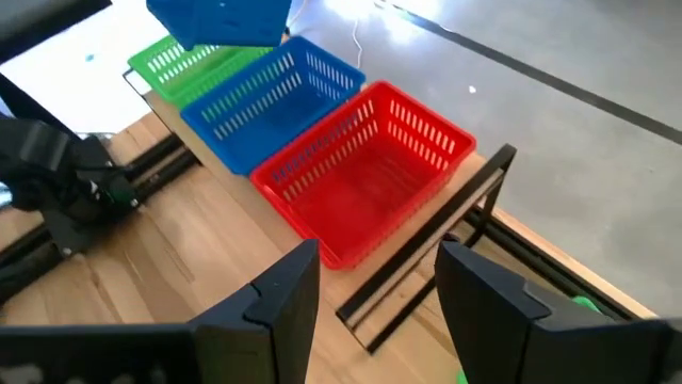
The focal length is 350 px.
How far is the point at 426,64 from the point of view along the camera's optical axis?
1.920 m

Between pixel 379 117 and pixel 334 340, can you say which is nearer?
pixel 379 117

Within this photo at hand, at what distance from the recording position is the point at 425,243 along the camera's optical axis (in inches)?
10.51

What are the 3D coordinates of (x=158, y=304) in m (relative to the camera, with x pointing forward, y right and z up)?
(0.457, -0.252, -0.148)

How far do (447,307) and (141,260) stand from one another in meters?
0.521

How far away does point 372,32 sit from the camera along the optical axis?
7.052 ft

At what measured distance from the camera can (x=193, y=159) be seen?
0.575m

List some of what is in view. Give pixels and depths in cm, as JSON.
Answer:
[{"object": "red basket", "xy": [362, 176], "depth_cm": 34.2}]

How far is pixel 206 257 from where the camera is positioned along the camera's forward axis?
485 millimetres

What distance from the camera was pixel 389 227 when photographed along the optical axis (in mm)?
261

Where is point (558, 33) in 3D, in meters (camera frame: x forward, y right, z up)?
(1.915, 1.189, 0.896)

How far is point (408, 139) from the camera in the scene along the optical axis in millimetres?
334

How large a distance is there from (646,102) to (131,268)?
2087mm

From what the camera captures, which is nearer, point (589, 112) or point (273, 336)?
point (273, 336)

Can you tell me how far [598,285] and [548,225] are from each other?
3.504 feet

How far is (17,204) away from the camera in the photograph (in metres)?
0.427

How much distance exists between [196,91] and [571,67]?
1962 millimetres

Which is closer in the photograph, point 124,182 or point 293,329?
point 293,329
